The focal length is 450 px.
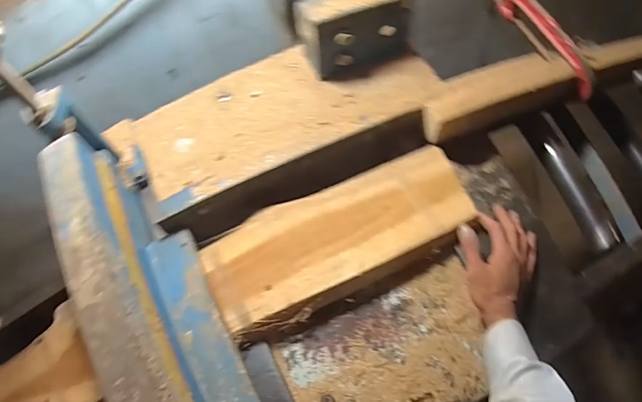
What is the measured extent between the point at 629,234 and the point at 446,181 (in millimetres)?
374

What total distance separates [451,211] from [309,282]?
0.748 ft

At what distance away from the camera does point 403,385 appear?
57.3cm

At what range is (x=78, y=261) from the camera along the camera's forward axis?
1.376 ft

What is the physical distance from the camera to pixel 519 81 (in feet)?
2.156

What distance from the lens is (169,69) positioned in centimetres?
99.7

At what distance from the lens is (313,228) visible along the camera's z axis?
616 millimetres

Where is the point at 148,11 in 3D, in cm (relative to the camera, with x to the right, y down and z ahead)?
(-33.6, -40.3, 80.3)

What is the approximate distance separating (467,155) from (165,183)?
0.507m

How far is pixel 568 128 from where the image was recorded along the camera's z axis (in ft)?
2.603

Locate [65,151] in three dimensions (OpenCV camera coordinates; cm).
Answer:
(-30.0, -7.3, 46.8)

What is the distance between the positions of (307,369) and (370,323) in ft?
0.366

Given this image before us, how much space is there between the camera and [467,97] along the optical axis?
2.094ft

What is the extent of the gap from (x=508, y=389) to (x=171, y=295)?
449 millimetres

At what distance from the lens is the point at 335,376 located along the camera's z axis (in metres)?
0.582

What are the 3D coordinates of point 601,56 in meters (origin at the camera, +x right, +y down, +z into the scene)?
(0.509, -0.293, 0.673)

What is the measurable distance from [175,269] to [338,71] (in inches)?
16.79

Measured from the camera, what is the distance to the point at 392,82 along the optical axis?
769 mm
